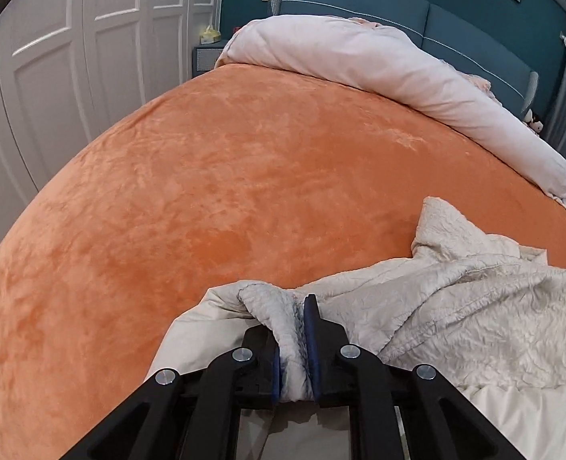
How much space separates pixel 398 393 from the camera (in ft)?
0.194

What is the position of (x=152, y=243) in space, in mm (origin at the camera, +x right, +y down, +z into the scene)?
(-117, 11, 200)

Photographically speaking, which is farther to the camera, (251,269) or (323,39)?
(323,39)

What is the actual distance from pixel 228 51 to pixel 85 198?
28.87 inches

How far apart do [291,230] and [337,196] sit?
81 mm

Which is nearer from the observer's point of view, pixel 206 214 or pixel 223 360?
pixel 223 360

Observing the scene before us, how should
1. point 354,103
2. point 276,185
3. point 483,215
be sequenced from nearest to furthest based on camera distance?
point 276,185 → point 483,215 → point 354,103

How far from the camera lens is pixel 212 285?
0.604 ft

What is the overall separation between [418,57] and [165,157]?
0.757m

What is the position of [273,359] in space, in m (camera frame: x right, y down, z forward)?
(-0.003, 0.045, 0.077)

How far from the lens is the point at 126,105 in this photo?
3.105 feet

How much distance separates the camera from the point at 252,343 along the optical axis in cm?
8.7

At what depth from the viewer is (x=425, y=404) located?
0.156 feet

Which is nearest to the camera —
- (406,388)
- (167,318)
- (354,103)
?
(406,388)

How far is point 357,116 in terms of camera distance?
0.479m

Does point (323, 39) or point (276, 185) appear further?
point (323, 39)

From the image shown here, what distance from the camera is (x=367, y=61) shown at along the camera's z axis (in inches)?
22.99

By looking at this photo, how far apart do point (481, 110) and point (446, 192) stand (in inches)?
19.69

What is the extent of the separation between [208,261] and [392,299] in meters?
0.143

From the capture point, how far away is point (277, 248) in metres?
0.218

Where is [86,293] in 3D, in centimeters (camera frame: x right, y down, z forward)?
(-16.7, 5.0, 15.5)

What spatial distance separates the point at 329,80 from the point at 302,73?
90 millimetres

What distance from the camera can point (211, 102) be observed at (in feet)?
1.401
